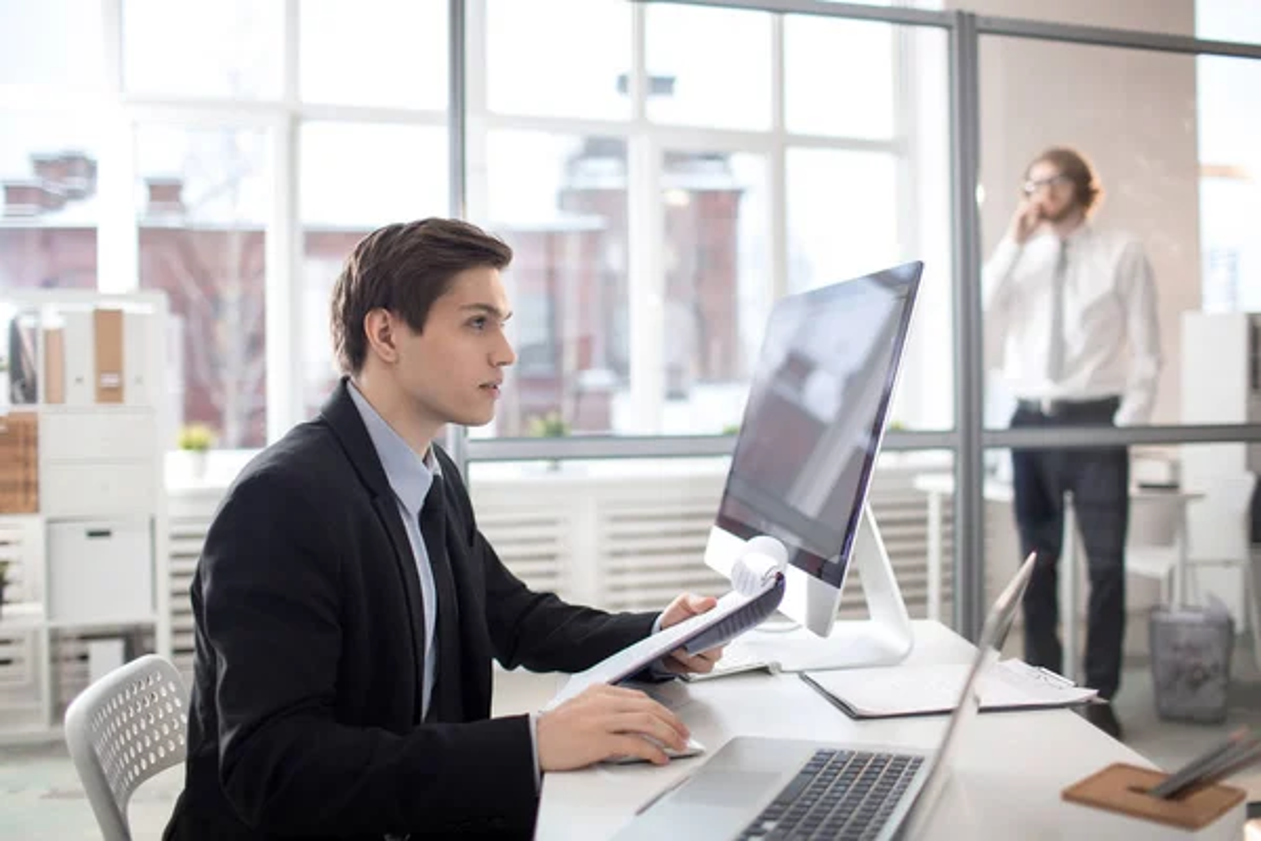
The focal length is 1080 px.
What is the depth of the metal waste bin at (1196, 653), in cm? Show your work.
Edges: (1192, 605), (1193, 723)
Actual span ~ 34.9 cm
Span in pixels = sqrt((1193 - 1192)**2 + (723 - 605)**2) = 118 px
Depth = focal length * actual span / span in pixels = 1080 * 34.9 / 118 = 319.4 cm
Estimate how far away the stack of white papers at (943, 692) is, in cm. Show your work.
Edges: (801, 675), (1093, 697)
Actual span ~ 34.4 cm
Span in pixels = sqrt((1093 - 801)**2 + (697 - 675)**2) = 293 px
Depth = focal length * actual span / span in pixels = 1080 * 34.4 / 293 = 126.8 cm
